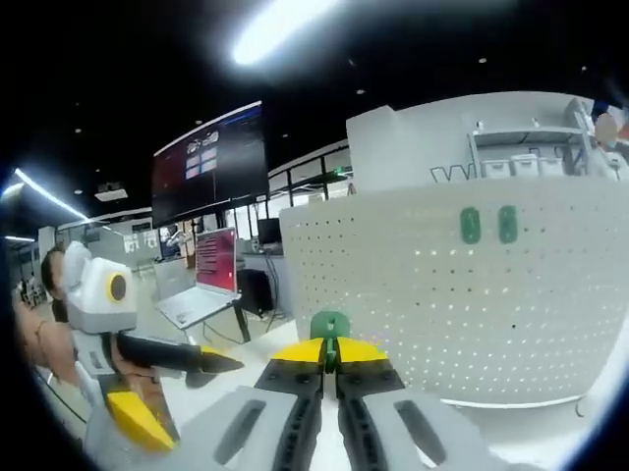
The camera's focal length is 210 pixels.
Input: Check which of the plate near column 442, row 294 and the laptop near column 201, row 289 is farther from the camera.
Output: laptop
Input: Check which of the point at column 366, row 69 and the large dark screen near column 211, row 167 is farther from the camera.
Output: point at column 366, row 69
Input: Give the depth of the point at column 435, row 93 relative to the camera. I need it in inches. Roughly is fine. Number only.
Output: 77
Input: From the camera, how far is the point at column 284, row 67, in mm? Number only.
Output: 1665
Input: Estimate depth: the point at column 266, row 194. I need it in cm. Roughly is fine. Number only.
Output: 59
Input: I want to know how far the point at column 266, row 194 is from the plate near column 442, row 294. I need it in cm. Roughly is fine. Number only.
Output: 52
